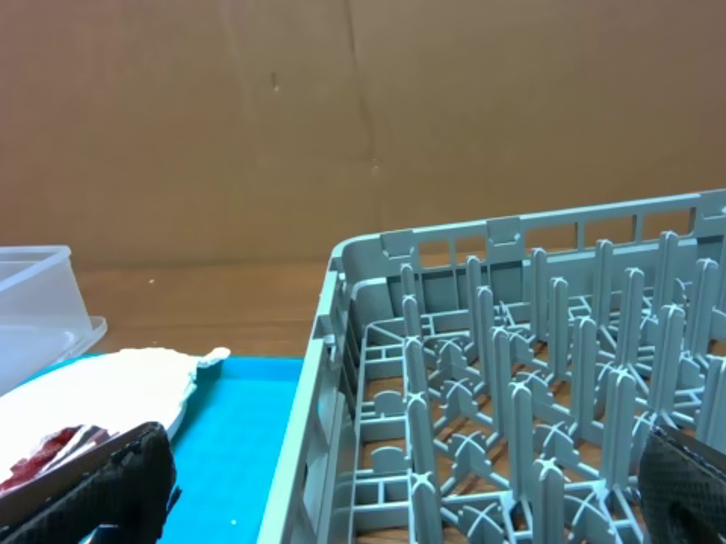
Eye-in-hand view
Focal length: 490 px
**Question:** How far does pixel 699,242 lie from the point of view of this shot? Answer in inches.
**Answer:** 16.1 in

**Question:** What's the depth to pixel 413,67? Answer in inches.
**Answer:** 21.1 in

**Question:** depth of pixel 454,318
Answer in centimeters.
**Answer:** 45.1 cm

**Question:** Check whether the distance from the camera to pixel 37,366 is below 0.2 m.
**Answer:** no

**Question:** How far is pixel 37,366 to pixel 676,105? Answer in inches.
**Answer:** 27.9 in

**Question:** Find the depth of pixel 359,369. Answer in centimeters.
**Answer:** 40.7 cm

